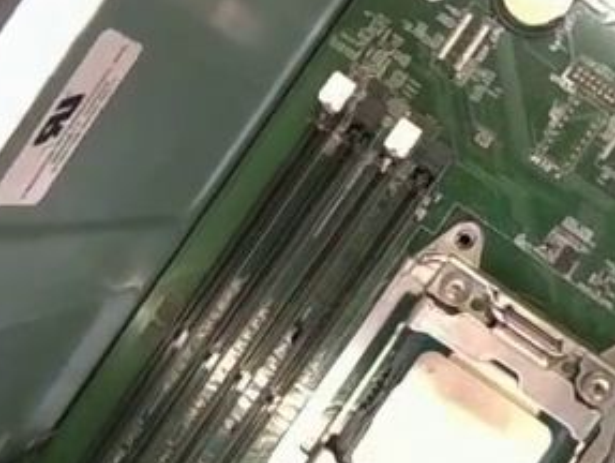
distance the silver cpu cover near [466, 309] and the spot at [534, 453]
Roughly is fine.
About 4 cm, straight-line.
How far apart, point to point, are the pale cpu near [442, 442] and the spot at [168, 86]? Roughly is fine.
Roughly 12 cm in a straight line.
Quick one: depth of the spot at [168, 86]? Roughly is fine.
That's 16 cm.
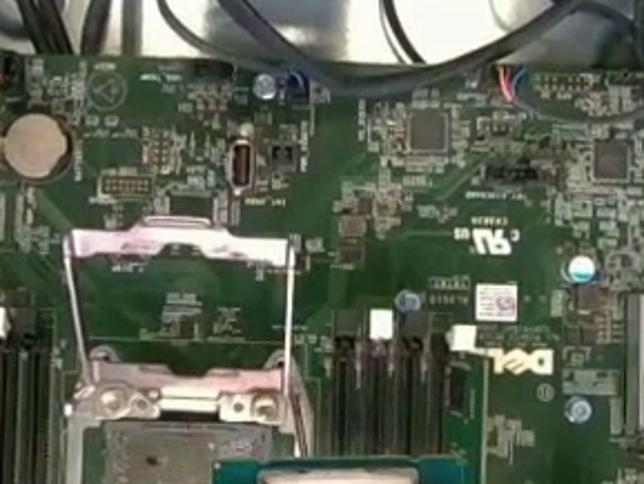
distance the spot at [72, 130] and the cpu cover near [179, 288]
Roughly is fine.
About 6 cm, straight-line.
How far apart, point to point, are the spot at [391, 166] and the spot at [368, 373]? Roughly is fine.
Roughly 6 cm in a straight line.
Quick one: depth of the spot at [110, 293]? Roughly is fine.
That's 27 cm.
